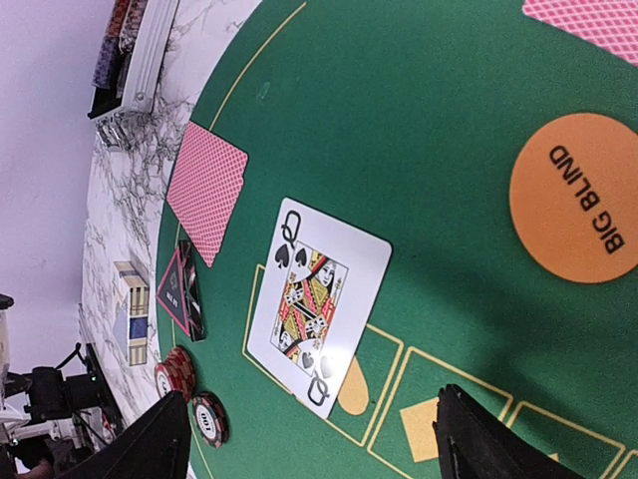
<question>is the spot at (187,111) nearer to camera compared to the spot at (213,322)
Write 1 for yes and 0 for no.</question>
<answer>0</answer>
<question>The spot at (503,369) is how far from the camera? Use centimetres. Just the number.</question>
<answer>9.4</answer>
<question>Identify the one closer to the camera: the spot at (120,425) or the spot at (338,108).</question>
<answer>spot at (338,108)</answer>
